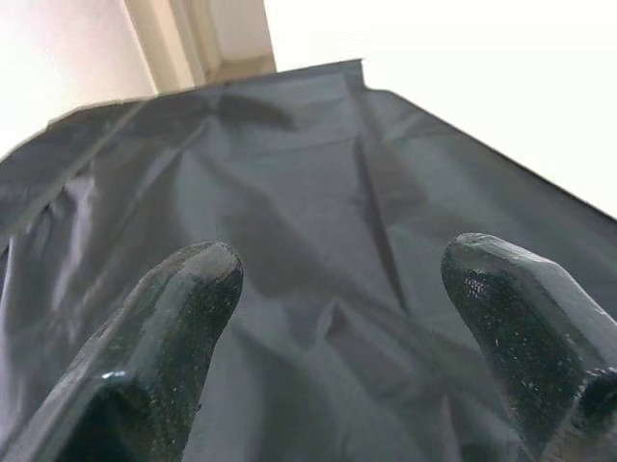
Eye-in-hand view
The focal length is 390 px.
Prompt: Tell me the distance from the viewpoint to point column 518, row 399. Answer in cm. Leave out the unit.
Response: 7.3

Prompt: Give the depth of point column 187, row 367 relative to the camera. Answer in cm. Leave out the unit.
Response: 6.9

Prompt: Measure how far point column 362, row 342 and point column 518, row 399 are from each other. Answer in cm. Leave out the unit.
Response: 13.7

Prompt: Looking at this photo, what's the depth of point column 362, row 342? Answer in cm. Leave out the unit.
Response: 20.6

Prompt: Which object has the greater depth, point column 375, row 265 or point column 480, row 325?
Response: point column 375, row 265

Prompt: How much distance lies between point column 320, row 239 and point column 480, row 325, point to point? Answer in cm. Leave out the unit.
Response: 18.6

Prompt: Give me the range from the camera to point column 336, row 225. Answer in cm. Leave out the unit.
Response: 27.9

